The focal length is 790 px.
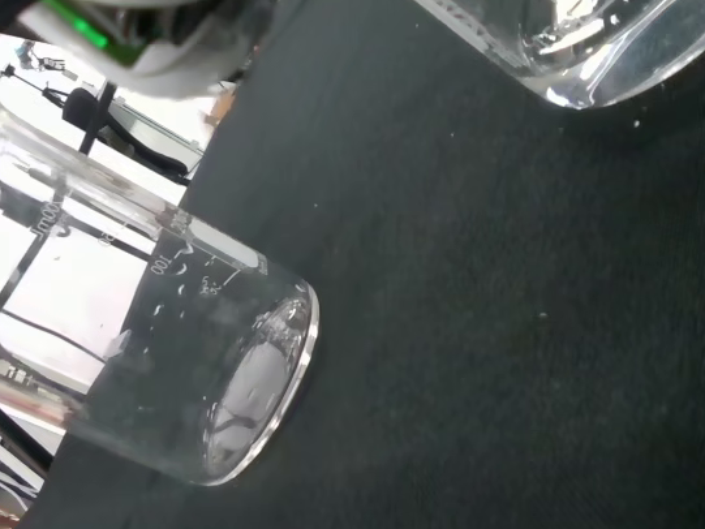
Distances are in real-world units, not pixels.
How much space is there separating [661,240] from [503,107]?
0.255ft

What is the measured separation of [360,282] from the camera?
0.203 m

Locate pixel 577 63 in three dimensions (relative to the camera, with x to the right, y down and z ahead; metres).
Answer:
(0.038, -0.034, 0.133)

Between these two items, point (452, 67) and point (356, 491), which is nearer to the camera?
point (356, 491)

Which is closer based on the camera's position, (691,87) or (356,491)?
(691,87)

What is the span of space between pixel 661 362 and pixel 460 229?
73mm

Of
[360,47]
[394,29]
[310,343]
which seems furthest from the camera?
[360,47]

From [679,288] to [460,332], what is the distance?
0.049 meters

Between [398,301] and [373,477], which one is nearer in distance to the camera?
[373,477]

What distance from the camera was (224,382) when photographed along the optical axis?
20.1cm

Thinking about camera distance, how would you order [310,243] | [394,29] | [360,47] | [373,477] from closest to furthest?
[373,477] < [310,243] < [394,29] < [360,47]

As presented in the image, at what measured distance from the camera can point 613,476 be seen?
0.323 feet

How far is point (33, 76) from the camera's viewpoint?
374.3 cm

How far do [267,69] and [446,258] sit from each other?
39.9cm

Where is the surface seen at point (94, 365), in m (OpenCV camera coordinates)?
(-0.060, 0.024, 0.189)

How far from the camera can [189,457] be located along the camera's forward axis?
20.2cm

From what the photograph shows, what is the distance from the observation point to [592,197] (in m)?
0.134

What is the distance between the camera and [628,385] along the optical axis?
104 mm

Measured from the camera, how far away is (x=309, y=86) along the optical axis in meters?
0.389

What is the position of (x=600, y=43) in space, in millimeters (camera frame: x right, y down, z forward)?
(40, -36, 129)

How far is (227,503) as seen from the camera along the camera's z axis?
0.668ft

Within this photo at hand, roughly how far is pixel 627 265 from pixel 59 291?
12.6 centimetres
